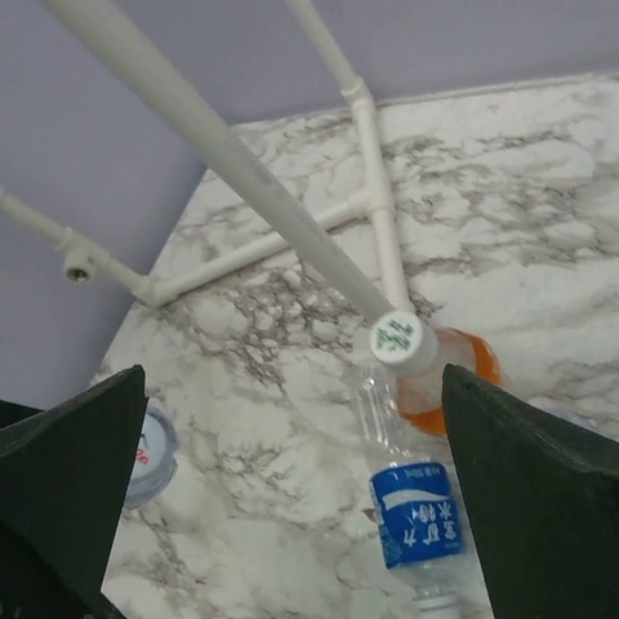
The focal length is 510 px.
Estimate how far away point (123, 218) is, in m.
0.82
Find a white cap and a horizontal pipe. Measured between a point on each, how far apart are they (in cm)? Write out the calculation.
White cap: pixel (402, 342), depth ≈ 24.9 cm
Horizontal pipe: pixel (110, 35), depth ≈ 23.4 cm
Gap across the image ≈ 20.0 cm
Depth gap = 24.9 - 23.4 = 1.5 cm
Distance = sqrt(gap across the image^2 + depth gap^2) = sqrt(20.0^2 + 1.5^2) = 20.1 cm
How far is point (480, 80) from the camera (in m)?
0.61
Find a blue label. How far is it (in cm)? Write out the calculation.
Position in the image: (417, 516)
Edges: (406, 466), (426, 559)
Apparent size = sqrt((426 - 406)^2 + (559 - 466)^2) = 95 px
Actual size ≈ 6.6 cm
Depth = focal length * actual size / apparent size = 510 * 6.6 / 95 = 35.4 cm
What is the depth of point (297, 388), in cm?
55.7
